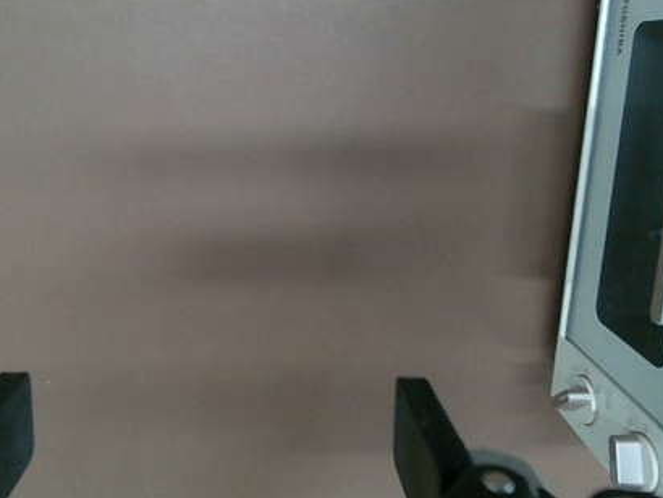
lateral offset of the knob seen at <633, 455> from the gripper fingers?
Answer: 24.9 cm right
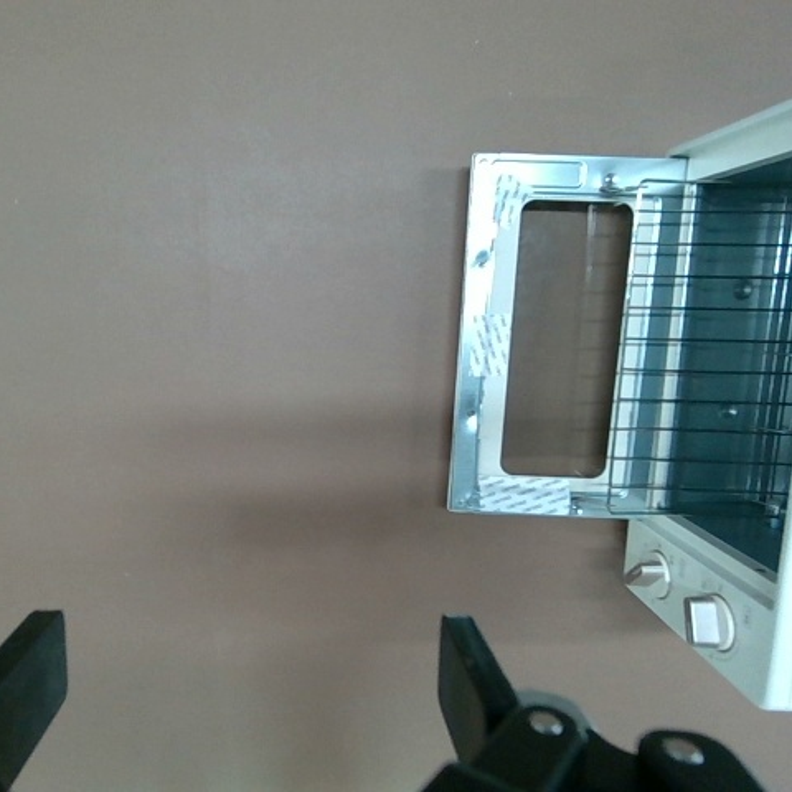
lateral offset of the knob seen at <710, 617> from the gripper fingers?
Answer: 27.6 cm right
